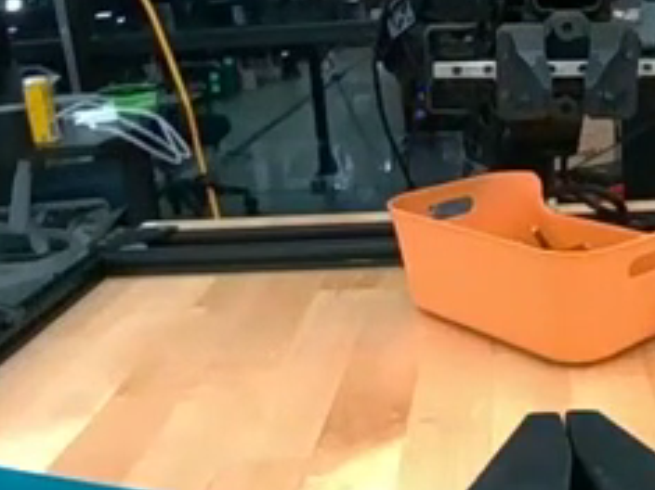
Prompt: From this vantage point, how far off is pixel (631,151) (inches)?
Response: I'd say 42 inches.

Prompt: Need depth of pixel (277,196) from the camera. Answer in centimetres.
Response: The camera is 393 centimetres from pixel (277,196).

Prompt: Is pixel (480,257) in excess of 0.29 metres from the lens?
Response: Yes.

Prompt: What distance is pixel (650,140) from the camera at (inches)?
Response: The depth is 42 inches.

